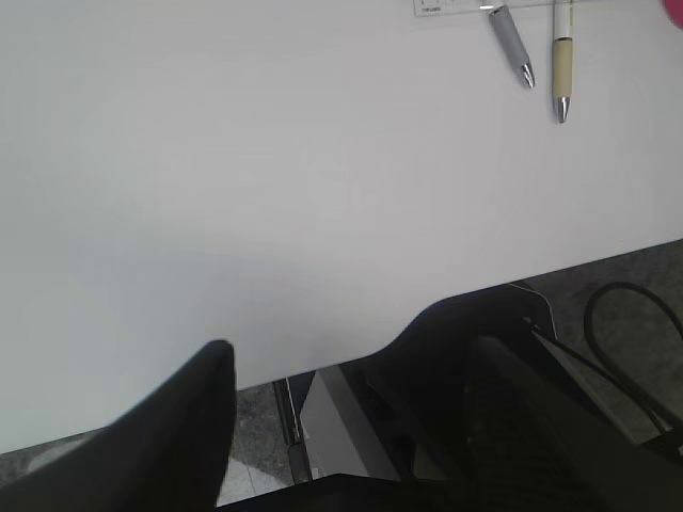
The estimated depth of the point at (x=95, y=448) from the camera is 0.076 meters.
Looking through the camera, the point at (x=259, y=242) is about 0.328 meters away.
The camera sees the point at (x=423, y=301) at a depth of 0.348 meters.
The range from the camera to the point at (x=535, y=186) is 0.359 meters.
